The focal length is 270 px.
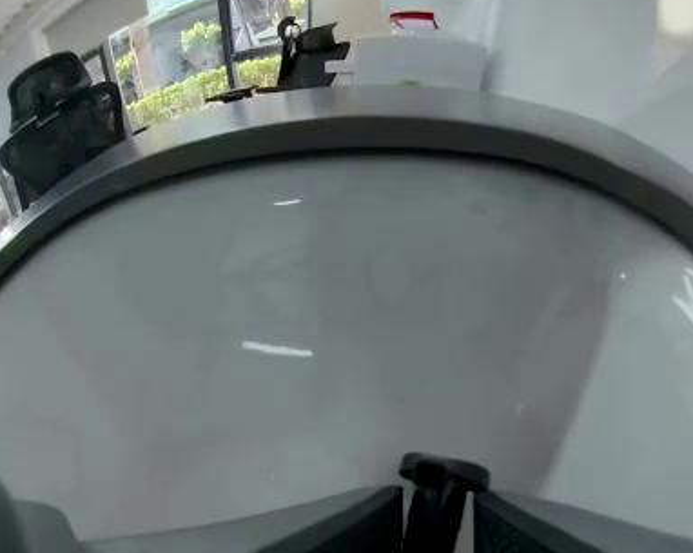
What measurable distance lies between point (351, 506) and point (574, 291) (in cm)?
10.4

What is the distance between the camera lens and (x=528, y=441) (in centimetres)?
6.4

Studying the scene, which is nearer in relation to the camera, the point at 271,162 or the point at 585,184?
the point at 585,184

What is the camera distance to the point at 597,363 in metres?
0.061

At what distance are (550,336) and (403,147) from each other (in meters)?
0.078

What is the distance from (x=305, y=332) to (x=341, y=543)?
0.217 ft

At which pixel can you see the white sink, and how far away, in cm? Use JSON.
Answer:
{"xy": [309, 323], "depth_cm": 9.4}

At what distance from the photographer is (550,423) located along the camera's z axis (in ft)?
0.207

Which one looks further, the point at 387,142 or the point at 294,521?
the point at 387,142

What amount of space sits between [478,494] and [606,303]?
82 millimetres

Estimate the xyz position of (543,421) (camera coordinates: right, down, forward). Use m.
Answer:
(0.062, 0.045, 0.064)

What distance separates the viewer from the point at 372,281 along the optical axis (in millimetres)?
89

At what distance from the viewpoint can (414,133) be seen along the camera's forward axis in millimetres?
84

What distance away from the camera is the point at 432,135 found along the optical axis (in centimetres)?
8.3

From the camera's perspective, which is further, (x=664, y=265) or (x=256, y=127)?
(x=256, y=127)

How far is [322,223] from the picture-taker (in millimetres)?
96

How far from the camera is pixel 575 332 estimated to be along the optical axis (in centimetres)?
6.6

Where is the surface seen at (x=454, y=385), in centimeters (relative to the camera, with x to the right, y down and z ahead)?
(3.3, 3.4, 7.7)
